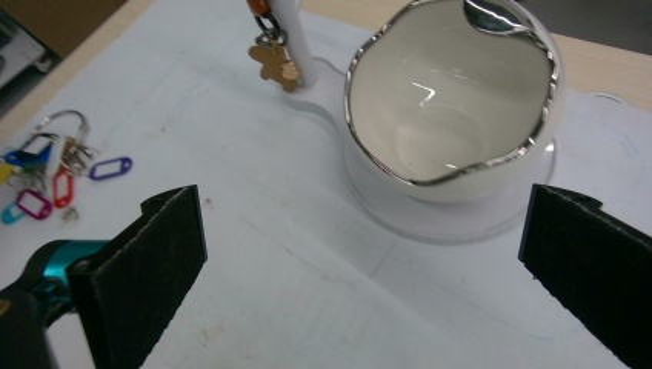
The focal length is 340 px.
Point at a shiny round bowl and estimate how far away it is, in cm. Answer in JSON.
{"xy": [454, 93], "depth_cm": 25.9}
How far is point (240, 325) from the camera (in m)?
0.256
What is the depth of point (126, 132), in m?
0.374
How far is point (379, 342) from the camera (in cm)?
23.2
